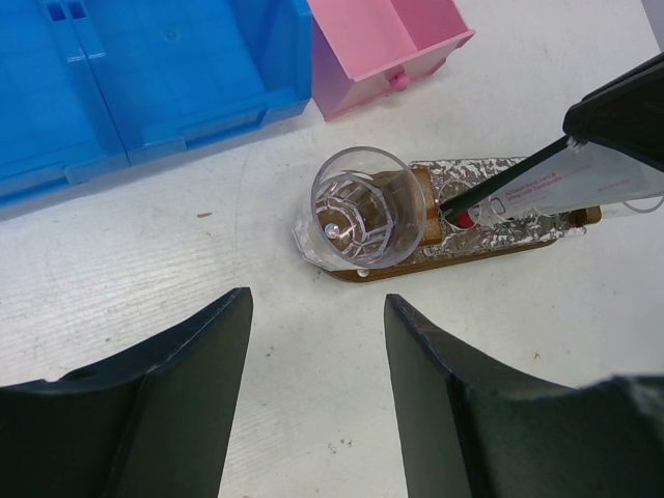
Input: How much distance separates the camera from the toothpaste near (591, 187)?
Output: about 0.267 metres
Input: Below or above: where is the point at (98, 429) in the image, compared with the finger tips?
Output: below
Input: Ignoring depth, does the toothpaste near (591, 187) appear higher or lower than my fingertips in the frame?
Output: higher
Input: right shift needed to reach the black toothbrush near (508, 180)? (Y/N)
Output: Y
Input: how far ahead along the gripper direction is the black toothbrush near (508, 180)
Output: about 0.135 metres
